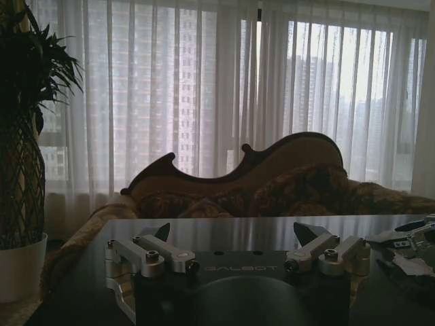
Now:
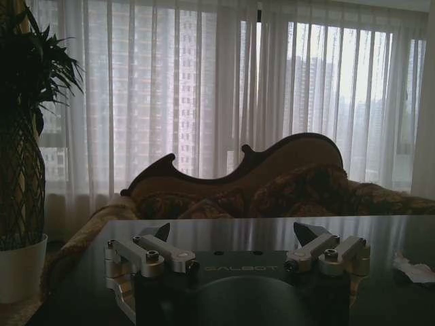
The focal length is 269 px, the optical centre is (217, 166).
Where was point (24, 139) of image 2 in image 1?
[24, 138]
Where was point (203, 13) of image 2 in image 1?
[203, 12]
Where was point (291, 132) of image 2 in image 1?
[291, 131]
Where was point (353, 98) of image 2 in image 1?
[353, 97]
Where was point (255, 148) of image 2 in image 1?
[255, 147]
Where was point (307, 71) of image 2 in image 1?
[307, 70]
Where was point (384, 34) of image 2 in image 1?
[384, 33]
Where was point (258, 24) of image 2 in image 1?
[258, 23]
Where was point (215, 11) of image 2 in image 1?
[215, 10]
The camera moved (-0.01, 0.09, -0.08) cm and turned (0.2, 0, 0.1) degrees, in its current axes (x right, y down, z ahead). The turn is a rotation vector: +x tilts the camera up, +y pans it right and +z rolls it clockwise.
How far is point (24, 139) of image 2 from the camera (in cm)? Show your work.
Match in image 1: (24, 138)
Lens distortion: small
Corrected for the turn = (24, 138) rotated by (-0.2, 0, -0.1) degrees = (24, 139)
Shift in x = 24 - 24 = 0 px, too small to triangulate
Depth by eye ≈ 160.3 cm
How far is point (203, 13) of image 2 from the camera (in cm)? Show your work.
Match in image 1: (203, 12)
Lens distortion: small
Corrected for the turn = (203, 12) rotated by (-0.2, 0, -0.1) degrees = (203, 13)
Shift in x = 203 - 203 = 0 px, too small to triangulate
Depth by eye ≈ 239.1 cm
